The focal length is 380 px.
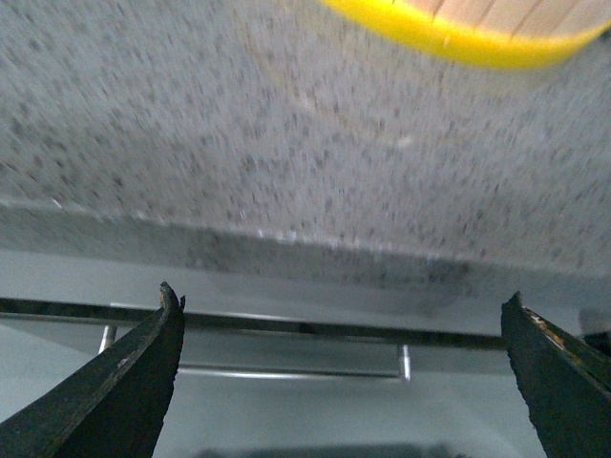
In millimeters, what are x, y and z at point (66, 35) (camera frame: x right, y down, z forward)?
(-85, -71, 134)

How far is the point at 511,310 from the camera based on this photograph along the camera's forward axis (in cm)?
9.6

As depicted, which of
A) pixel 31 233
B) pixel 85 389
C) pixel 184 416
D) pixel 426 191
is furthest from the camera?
pixel 184 416

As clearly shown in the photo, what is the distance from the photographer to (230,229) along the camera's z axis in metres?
0.118

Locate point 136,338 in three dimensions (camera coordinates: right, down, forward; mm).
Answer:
(-36, 22, 80)

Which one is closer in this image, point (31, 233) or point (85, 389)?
point (85, 389)

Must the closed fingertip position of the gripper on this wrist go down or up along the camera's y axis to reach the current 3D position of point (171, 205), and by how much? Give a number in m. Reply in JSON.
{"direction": "up", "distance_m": 0.027}

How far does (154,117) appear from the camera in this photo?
128 millimetres

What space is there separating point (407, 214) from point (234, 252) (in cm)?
6.2

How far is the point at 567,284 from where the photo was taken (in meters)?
0.147

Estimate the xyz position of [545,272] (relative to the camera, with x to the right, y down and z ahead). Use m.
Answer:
(0.089, 0.014, 0.140)

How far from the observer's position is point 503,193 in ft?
0.495

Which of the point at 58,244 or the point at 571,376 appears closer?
the point at 571,376

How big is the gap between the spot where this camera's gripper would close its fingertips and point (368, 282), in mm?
39

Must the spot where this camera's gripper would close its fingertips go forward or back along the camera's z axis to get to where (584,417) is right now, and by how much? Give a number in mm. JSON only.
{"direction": "back", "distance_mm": 29}

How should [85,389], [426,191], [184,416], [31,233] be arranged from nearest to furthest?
[85,389]
[31,233]
[426,191]
[184,416]

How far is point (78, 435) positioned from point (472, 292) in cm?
13.2

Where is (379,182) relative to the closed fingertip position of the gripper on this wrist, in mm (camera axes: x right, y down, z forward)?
(17, -37, 37)

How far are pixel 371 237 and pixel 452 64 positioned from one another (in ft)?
0.343

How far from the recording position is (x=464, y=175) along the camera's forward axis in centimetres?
15.0

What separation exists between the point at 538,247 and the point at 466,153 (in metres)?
0.046

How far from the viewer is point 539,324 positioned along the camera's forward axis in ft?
0.283

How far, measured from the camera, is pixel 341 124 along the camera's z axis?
146mm

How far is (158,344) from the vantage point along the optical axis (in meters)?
0.082

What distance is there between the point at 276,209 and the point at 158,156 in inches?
1.64

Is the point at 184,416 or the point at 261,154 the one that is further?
the point at 184,416

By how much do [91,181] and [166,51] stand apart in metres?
0.060
